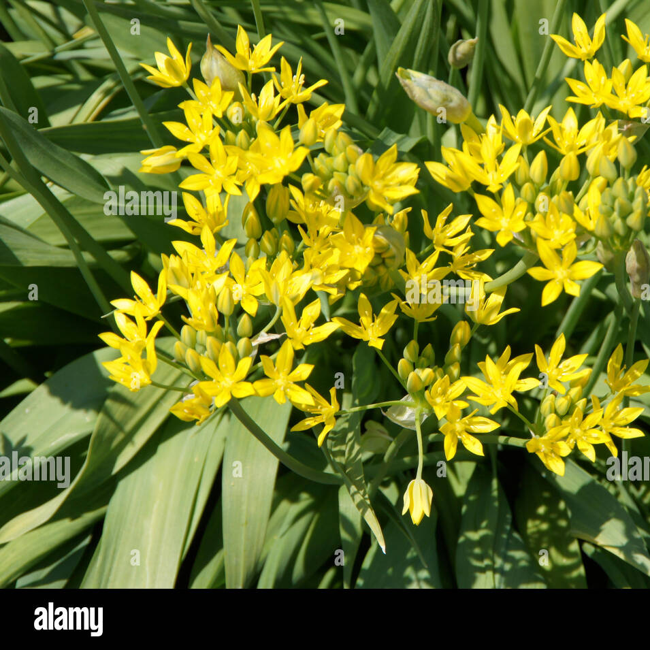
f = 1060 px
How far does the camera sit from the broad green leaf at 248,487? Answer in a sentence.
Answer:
Seen from the camera, the broad green leaf at 248,487 lies at a depth of 38.2 cm.
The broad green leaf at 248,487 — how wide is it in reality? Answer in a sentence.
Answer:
The width across the broad green leaf at 248,487 works out to 1.8 cm.
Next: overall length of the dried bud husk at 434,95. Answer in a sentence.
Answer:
Along its longest axis, the dried bud husk at 434,95 measures 2.9 cm.
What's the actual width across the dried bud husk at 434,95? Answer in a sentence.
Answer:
The true width of the dried bud husk at 434,95 is 1.1 cm.
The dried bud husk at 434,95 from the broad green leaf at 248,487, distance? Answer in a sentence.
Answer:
The real-world distance between the dried bud husk at 434,95 and the broad green leaf at 248,487 is approximately 15.3 cm.
